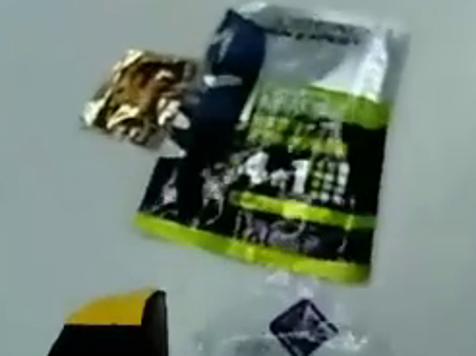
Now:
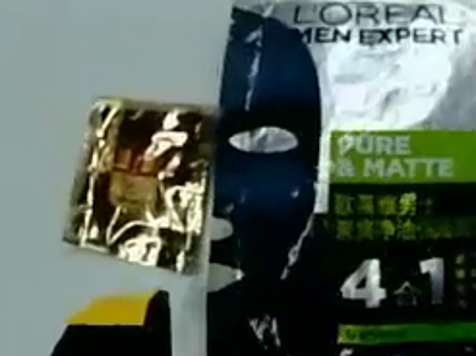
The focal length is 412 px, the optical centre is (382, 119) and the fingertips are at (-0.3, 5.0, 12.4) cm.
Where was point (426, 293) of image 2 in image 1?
[290, 180]
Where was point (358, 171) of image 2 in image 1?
[271, 103]
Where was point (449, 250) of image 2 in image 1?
[315, 158]
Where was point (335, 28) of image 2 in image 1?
[285, 29]
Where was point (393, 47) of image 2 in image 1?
[315, 43]
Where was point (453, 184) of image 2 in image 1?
[327, 120]
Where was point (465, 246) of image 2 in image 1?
[325, 158]
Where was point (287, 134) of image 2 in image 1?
[237, 78]
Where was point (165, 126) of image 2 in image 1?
[167, 67]
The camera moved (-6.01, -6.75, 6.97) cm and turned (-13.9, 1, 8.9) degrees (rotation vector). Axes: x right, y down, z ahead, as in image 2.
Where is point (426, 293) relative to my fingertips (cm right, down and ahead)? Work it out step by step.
Same point in image 1: (290, 180)
Lens distortion: large, but it has little effect on this depth
With the camera's turn undone = (290, 180) rotated by (13.9, -1, -8.9) degrees = (286, 94)
Shift in y = 94 − 293 = -199 px
Pixels from centre = 94 − 119 = -25 px
Depth = (focal length × move down − pixels from centre × move ahead) / shift = (412 × (-6.75) − (-25) × 6.97) / (-199) = (-2781 − (-174.25)) / (-199) = -2606.75 / (-199) = 13.1 cm
Right of the camera ≈ 1.5 cm
Down from the camera ≈ 5.9 cm
From the fingertips = (right, down, depth) − fingertips = (1.5, 5.9, 13.1) − (-0.3, 5.0, 12.4) = (1.8, 0.9, 0.7) cm
Is that point where the fingertips would close? maybe
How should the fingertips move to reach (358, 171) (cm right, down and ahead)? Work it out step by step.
Same point in image 1: (271, 103)
Lens distortion: small
With the camera's turn undone = (271, 103) rotated by (13.9, -1, -8.9) degrees = (250, 19)
Shift in y = 19 − 171 = -152 px
Pixels from centre = 19 − 119 = -100 px
Depth = (focal length × move down − pixels from centre × move ahead) / shift = (412 × (-6.75) − (-100) × 6.97) / (-152) = (-2781 − (-697)) / (-152) = -2084 / (-152) = 13.7 cm
Right of the camera = (x − centre x) × depth / focal length = (358 − 382) × 13.7 / 412 = -0.8 cm
Down from the camera = (y − centre y) × depth / focal length = (171 − 119) × 13.7 / 412 = 1.7 cm
From the fingertips = (right, down, depth) − fingertips = (-0.8, 1.7, 13.7) − (-0.3, 5.0, 12.4) = (-0.5, -3.3, 1.3) cm
Is that point where the fingertips would close? no
